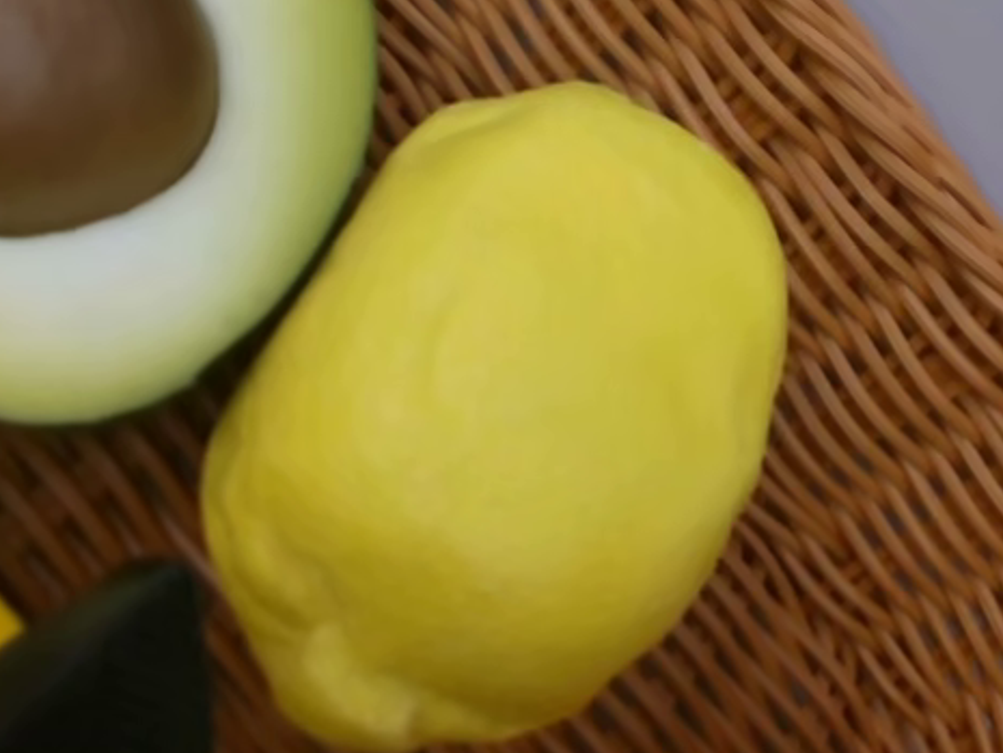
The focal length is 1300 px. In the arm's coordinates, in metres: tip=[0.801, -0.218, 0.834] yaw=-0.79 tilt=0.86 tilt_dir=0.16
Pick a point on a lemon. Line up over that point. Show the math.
Lemon: pixel (501, 413)
Going straight down, the gripper lands at: (602, 626)
Error right in the image ≈ -0.013 m
Error up in the image ≈ 0.021 m
Image right, in the arm's axes = (cos(yaw), sin(yaw)) = (cos(-0.79), sin(-0.79)) = (0.704, -0.710)
Image up, in the arm's axes = (-sin(yaw), cos(yaw)) = (0.710, 0.704)
Move = error right × image right + error up × image up = -0.013 × (0.704, -0.710) + 0.021 × (0.710, 0.704) = (0.006, 0.024) m
New position = tip + move = (0.801, -0.218) + (0.006, 0.024) = (0.807, -0.194) m
Distance to move = √(0.006² + 0.024²) = 0.025 m
Lined up before moving (within 0.02 m)? 0.025 ≥ 0.02, so no
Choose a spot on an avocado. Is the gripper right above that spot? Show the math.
Avocado: pixel (124, 87)
Going straight down, the gripper lands at: (602, 626)
Error right in the image ≈ -0.048 m
Error up in the image ≈ 0.054 m
Image right, in the arm's axes = (cos(yaw), sin(yaw)) = (cos(-0.79), sin(-0.79)) = (0.704, -0.710)
Image up, in the arm's axes = (-sin(yaw), cos(yaw)) = (0.710, 0.704)
Move = error right × image right + error up × image up = -0.048 × (0.704, -0.710) + 0.054 × (0.710, 0.704) = (0.005, 0.072) m
New position = tip + move = (0.801, -0.218) + (0.005, 0.072) = (0.806, -0.146) m
Distance to move = √(0.005² + 0.072²) = 0.072 m
Lined up (within 0.02 m)? 0.072 ≥ 0.02, so no
